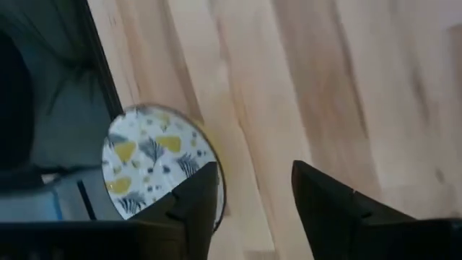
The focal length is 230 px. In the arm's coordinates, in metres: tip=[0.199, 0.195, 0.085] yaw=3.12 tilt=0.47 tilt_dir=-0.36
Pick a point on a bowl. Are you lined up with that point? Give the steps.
Bowl: at (153, 168)
Spot straight below the gripper: (295, 133)
Offset right in the image ≈ -0.111 m
Offset up in the image ≈ -0.033 m
Image right, in the arm's axes = (cos(yaw), sin(yaw)) = (cos(3.12), sin(3.12)) = (-1.000, 0.022)
Image up, in the arm's axes = (-sin(yaw), cos(yaw)) = (-0.022, -1.000)
Move = offset right × image right + offset up × image up = -0.111 × (-1.000, 0.022) + (-0.033) × (-0.022, -1.000) = (0.112, 0.031) m
Goal = tip + move = (0.199, 0.195) + (0.112, 0.031) = (0.311, 0.226) m
Distance to move = √(0.112² + 0.031²) = 0.116 m
Lined up (within 0.02 m)? 0.116 ≥ 0.02, so no
